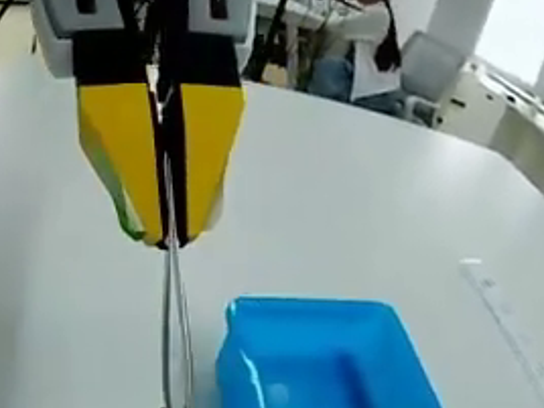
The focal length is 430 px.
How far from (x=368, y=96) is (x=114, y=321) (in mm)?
2130

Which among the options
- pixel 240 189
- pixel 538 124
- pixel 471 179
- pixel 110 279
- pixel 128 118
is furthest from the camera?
pixel 538 124

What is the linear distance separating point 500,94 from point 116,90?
330.1 cm

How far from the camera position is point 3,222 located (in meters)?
0.286

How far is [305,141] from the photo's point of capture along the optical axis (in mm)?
605

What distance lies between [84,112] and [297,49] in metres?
2.322

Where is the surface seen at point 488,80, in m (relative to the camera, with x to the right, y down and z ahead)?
(1.802, -1.016, 3.103)

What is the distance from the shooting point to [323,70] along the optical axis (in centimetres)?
219.9

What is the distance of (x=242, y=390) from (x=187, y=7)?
0.603 ft

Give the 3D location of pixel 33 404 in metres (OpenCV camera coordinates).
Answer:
(-0.126, 0.109, 0.188)

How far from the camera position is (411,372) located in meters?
0.250

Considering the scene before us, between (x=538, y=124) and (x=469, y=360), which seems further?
(x=538, y=124)

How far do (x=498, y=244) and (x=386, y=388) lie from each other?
413 mm

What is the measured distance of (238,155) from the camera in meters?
0.501

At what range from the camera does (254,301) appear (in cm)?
24.3

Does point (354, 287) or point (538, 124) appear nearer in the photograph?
point (354, 287)

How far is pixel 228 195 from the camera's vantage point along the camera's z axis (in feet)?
1.387

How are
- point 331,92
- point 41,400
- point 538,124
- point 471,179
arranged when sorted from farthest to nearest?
point 538,124 → point 331,92 → point 471,179 → point 41,400

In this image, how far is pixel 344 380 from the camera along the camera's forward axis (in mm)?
281

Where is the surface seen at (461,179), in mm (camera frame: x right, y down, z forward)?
(354, -49, 741)

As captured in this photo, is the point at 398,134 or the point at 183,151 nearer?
the point at 183,151

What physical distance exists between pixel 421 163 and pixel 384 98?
160.2 cm

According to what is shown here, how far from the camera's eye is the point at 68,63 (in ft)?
0.396
